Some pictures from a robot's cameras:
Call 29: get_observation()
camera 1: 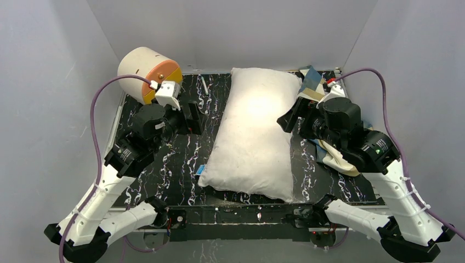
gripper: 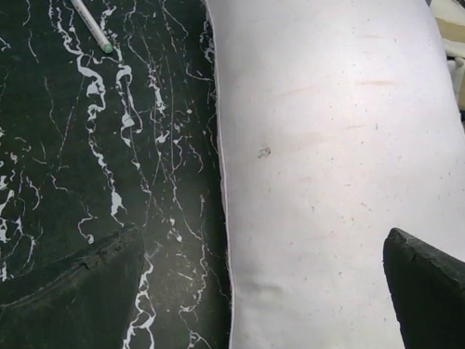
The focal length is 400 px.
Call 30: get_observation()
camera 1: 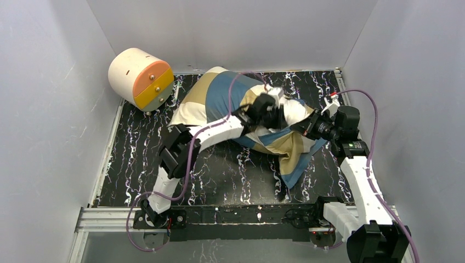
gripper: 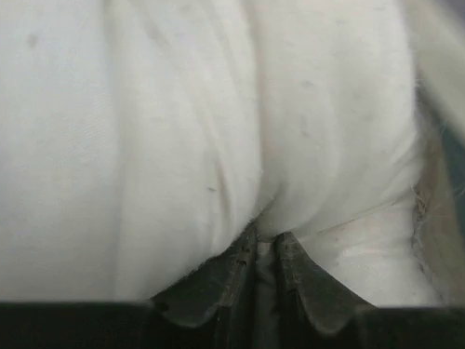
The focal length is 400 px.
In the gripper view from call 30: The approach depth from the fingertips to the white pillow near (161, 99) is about 6 millimetres.
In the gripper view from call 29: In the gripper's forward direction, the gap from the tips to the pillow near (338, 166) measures 158 millimetres.
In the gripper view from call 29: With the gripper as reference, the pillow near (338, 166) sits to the right.
